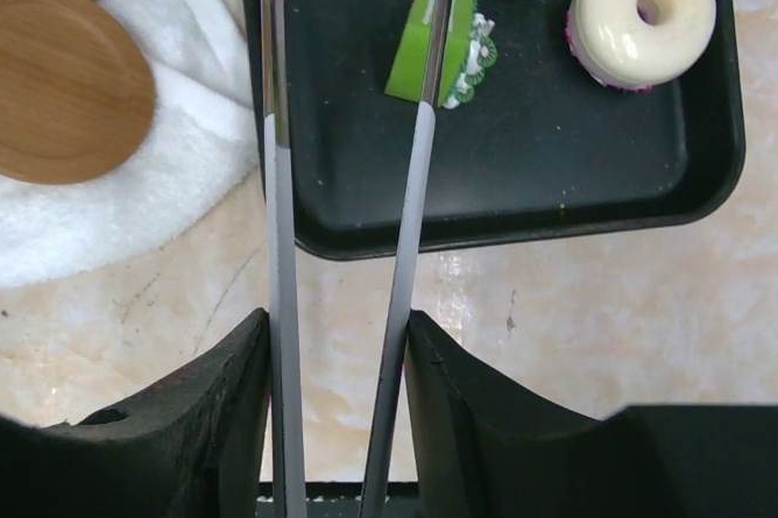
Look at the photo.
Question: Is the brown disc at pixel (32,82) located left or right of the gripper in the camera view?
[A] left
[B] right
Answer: A

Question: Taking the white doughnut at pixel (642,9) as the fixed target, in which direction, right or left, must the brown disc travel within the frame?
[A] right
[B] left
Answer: A

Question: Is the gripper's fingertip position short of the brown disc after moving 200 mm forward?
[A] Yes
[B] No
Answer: B

